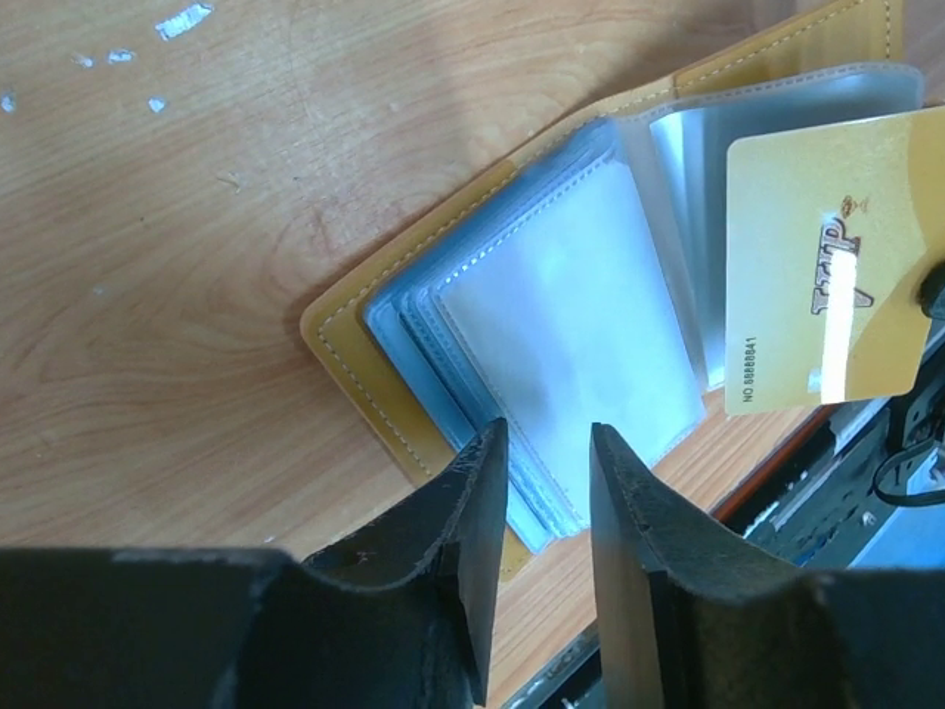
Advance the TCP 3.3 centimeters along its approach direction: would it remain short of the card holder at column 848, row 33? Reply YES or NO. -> YES
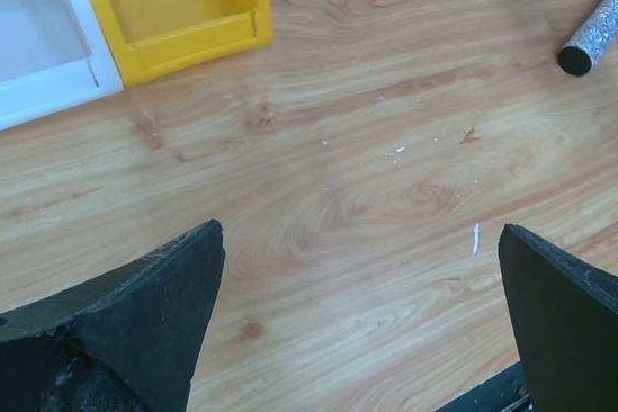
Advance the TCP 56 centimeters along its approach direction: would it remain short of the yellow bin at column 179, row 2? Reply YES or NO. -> NO
